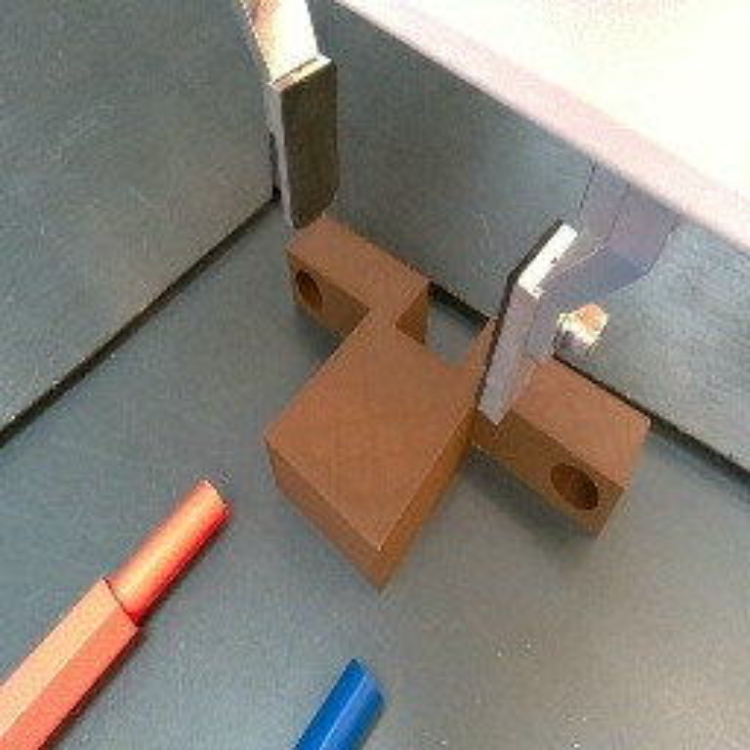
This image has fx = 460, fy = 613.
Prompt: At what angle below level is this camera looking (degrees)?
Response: 48 deg

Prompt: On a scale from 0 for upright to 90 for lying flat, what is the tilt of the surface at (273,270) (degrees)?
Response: 90 deg

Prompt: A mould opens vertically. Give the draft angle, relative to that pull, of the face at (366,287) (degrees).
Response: 90 deg

